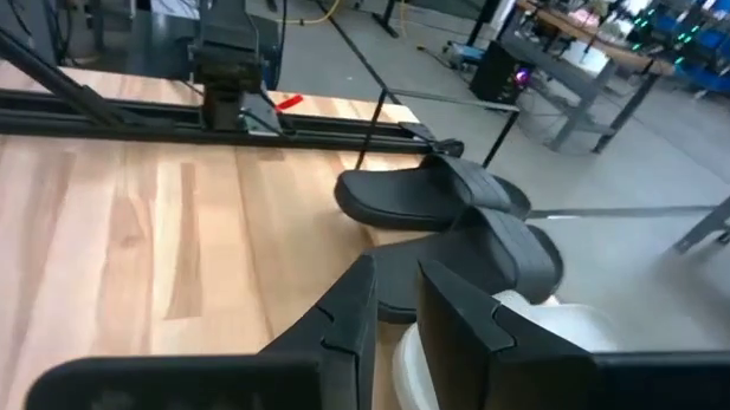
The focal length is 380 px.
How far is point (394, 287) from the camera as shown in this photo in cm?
35.8

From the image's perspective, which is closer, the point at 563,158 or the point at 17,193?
the point at 17,193

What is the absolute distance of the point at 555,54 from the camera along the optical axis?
354.0 centimetres

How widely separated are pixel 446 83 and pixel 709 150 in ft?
11.17

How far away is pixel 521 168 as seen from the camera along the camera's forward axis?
2.74 meters

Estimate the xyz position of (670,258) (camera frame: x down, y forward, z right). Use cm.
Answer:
(34.0, 242.7, 194.9)

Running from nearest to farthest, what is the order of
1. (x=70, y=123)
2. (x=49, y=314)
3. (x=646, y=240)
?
(x=49, y=314)
(x=70, y=123)
(x=646, y=240)

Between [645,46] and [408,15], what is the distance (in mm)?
2869

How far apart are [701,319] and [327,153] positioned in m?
2.45

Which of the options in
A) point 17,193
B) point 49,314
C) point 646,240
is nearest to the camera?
point 49,314

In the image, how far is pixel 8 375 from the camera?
0.28m

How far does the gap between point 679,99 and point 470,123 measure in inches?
172.63

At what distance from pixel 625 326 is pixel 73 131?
2221 mm

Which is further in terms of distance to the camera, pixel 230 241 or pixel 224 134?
pixel 224 134

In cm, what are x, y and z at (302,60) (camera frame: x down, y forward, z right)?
(-114.8, 306.2, -49.9)

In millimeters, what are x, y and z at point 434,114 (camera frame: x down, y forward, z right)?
(-713, 3015, 545)

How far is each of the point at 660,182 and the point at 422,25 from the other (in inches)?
125.61

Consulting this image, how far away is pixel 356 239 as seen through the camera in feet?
1.63

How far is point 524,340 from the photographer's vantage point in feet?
0.20

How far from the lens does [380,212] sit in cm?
43.2

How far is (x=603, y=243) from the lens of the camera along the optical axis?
2334 millimetres

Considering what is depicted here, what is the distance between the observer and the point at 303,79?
2.81 metres

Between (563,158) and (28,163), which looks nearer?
(28,163)
